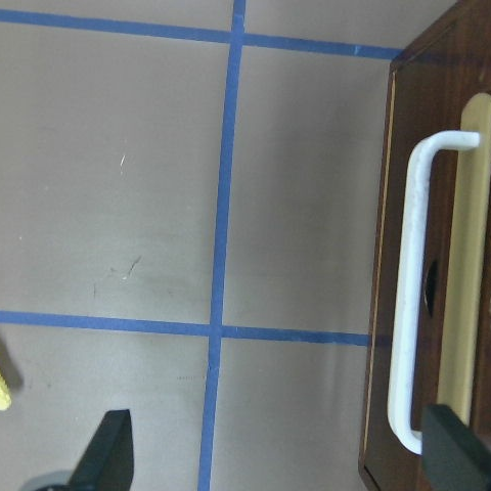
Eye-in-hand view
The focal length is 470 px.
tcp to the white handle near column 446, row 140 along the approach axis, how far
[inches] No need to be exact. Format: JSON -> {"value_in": 4}
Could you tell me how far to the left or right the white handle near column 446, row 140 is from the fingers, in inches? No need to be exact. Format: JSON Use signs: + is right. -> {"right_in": 4}
